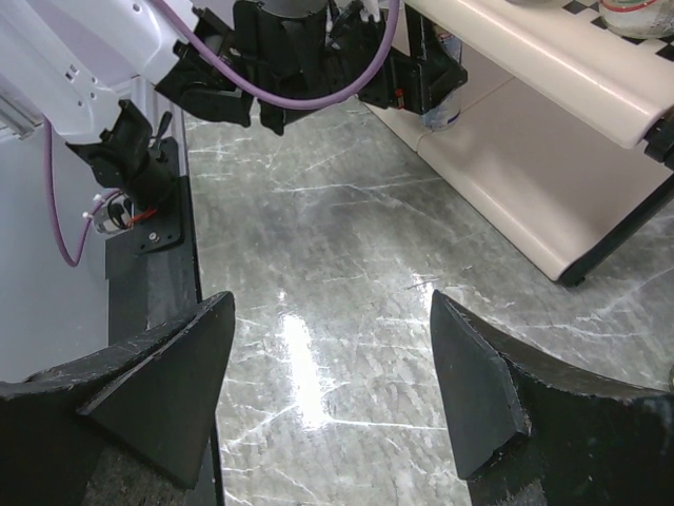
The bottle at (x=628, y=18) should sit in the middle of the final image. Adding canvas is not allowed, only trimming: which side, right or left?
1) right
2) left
2)
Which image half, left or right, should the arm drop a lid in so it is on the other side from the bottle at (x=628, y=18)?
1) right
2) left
2)
